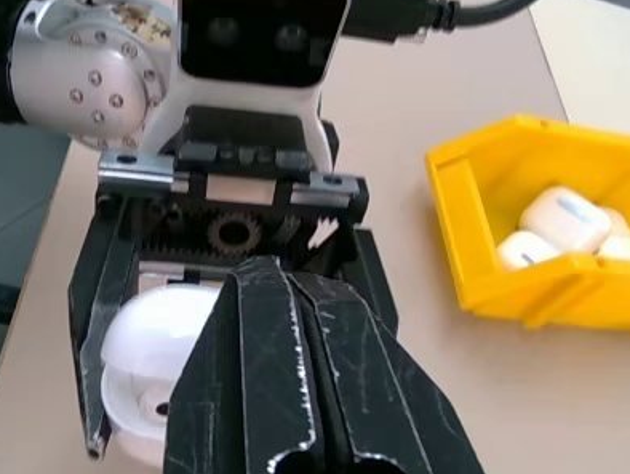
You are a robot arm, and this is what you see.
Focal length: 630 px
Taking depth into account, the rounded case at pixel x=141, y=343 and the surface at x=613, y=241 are 378mm apart.
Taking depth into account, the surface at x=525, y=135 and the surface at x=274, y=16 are 281mm apart.
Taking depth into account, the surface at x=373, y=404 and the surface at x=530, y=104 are 542mm apart.
